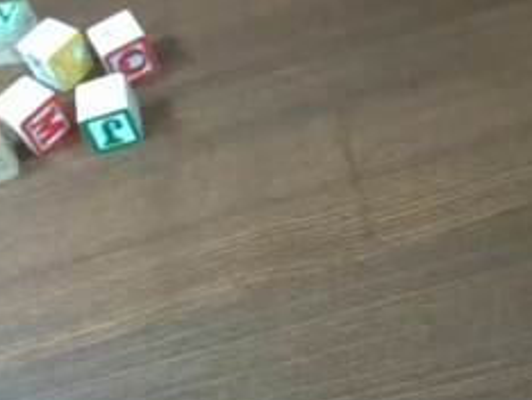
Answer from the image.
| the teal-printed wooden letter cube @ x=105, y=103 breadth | 1.3 in |
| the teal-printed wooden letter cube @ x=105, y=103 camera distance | 16.5 in |
